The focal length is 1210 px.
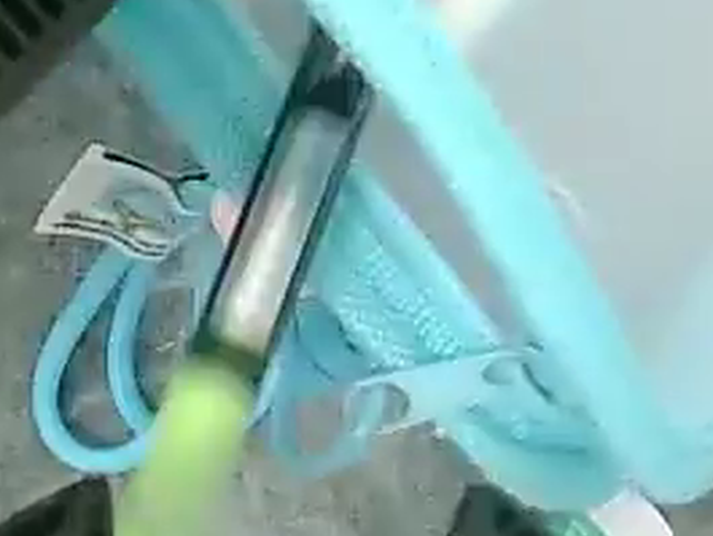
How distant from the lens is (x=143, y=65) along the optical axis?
6.03 inches

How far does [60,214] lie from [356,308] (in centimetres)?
10.6

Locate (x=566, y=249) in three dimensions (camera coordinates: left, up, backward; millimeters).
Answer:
(-25, 2, -149)

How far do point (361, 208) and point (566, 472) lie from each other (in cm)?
4.8

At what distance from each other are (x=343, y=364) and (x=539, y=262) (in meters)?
0.04

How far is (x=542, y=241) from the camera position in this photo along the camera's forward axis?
5.75 inches

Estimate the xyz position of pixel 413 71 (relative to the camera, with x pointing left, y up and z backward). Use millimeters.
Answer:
(-6, 21, -135)

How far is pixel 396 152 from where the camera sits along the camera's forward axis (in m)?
0.17

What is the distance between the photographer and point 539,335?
0.15 metres

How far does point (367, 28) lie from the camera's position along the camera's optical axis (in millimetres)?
131

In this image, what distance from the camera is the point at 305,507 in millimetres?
270

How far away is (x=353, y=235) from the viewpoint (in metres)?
0.17

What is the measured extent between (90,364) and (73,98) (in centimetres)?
5.6

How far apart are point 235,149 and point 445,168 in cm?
3.2

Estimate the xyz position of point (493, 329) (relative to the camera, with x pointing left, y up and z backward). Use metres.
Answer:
(-0.018, -0.008, -0.166)

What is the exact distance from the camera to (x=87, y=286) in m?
0.25

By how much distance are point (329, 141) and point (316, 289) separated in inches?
0.93

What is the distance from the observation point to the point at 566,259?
0.15 metres
